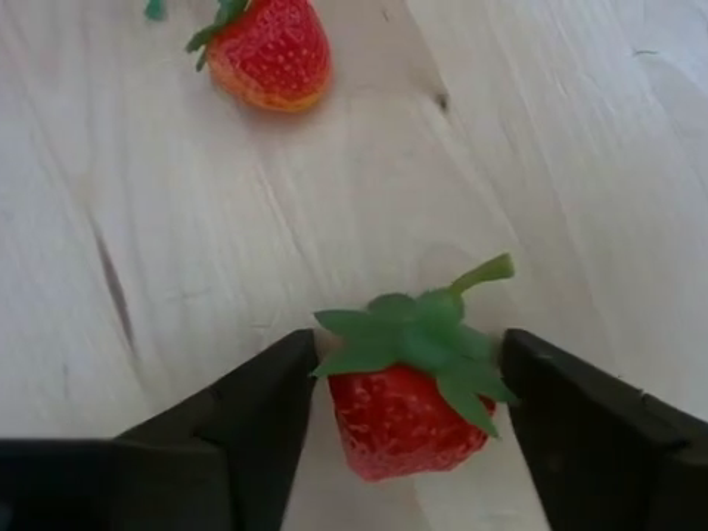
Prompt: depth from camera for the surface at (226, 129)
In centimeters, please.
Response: The picture puts the surface at (226, 129) at a depth of 11.2cm.

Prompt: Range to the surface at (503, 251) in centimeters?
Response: The surface at (503, 251) sits 11.1cm from the camera.

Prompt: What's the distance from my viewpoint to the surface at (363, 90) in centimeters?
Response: From the viewpoint of this photo, the surface at (363, 90) is 11.3cm away.

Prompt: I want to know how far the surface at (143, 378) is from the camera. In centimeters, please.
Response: The distance between the camera and the surface at (143, 378) comes out to 10.7cm.

